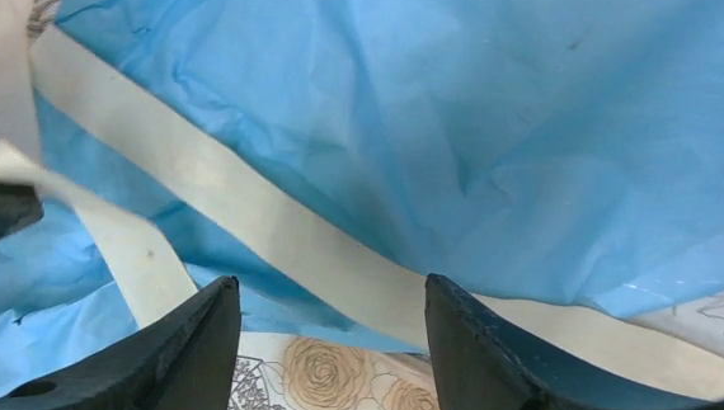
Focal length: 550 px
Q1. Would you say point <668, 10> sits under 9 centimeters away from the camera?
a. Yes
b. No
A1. b

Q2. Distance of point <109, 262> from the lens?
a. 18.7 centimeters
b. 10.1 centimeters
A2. a

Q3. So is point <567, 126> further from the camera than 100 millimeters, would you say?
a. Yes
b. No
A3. a

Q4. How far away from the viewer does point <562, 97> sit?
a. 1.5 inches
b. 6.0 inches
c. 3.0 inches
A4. b

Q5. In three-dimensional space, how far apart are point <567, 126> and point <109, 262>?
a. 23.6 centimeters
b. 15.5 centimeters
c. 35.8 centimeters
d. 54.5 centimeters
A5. b

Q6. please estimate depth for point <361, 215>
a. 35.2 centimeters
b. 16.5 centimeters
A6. b

